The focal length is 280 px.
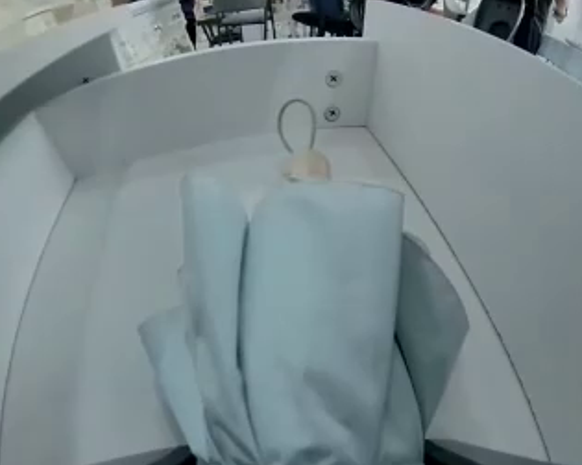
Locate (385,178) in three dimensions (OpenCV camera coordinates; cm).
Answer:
(6.8, -4.2, 20.4)

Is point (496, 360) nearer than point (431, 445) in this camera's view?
No

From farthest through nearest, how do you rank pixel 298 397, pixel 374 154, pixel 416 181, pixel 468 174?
pixel 374 154 > pixel 416 181 > pixel 468 174 > pixel 298 397

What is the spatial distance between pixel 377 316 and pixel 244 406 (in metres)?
0.050

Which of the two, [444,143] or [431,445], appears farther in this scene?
[444,143]

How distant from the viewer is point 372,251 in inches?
3.32

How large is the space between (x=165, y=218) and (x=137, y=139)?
3.81 inches

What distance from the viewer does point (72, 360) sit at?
0.123m

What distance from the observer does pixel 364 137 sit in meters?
0.244

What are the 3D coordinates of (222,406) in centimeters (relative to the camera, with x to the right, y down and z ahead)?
(-2.2, 5.2, 7.2)

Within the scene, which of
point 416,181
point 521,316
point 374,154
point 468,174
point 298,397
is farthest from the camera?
point 374,154

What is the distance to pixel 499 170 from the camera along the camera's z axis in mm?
114

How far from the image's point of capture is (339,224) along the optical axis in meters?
0.086

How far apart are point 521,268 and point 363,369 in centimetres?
9.3

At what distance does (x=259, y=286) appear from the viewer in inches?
3.29

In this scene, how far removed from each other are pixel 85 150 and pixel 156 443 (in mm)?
249

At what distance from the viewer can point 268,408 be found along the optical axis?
6.9 cm

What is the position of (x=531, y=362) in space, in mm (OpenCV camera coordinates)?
(113, 54, 94)

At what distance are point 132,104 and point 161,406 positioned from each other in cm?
22.7

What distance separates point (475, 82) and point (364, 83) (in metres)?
0.125

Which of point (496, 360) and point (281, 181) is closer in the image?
point (496, 360)

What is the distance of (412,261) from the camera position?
92 millimetres

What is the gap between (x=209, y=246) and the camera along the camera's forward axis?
90mm
